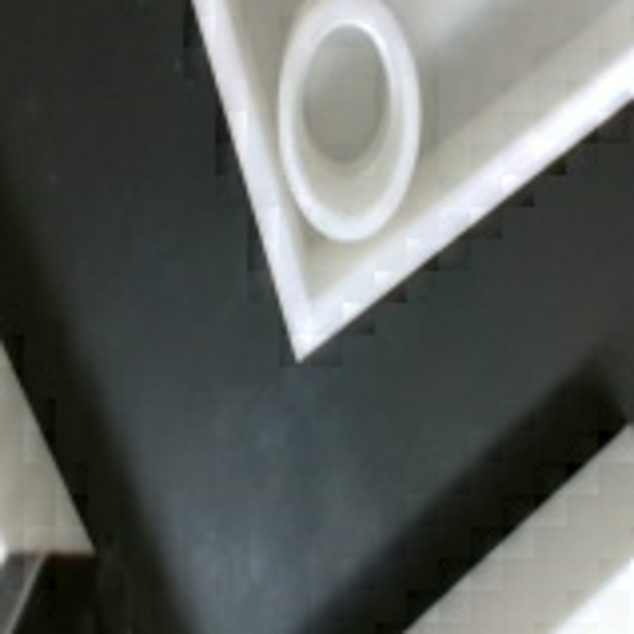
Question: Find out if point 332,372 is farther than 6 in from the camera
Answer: Yes

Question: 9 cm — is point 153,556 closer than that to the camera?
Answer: No

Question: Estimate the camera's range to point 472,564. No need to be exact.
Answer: About 20 cm

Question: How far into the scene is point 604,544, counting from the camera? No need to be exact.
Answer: About 17 cm

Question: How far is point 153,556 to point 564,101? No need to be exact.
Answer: About 14 cm

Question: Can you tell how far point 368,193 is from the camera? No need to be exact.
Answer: About 15 cm

